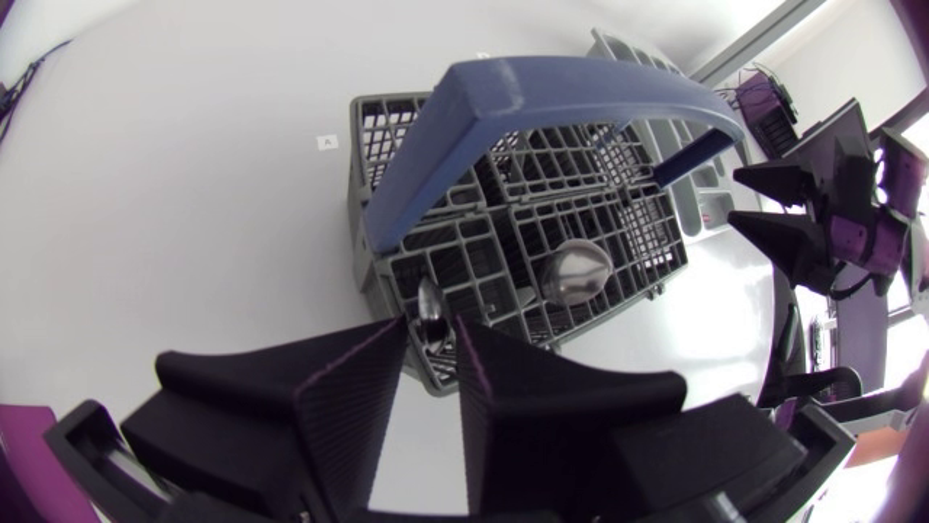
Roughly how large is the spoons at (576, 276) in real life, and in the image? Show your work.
Real size ≈ 3.1 cm
Endpoints: (576, 238), (576, 304)
Apparent size = 304 - 238 = 66 px
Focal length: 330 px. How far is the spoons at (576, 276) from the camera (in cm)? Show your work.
Distance from the camera = focal length · real size / apparent size = 330 · 3.1 / 66 = 15.5 cm
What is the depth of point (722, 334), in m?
0.388
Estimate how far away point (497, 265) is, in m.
0.150
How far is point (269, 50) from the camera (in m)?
0.279
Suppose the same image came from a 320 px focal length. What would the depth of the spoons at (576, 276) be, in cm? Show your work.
Distance from the camera = focal length · real size / apparent size = 320 · 3.1 / 66 = 15.0 cm
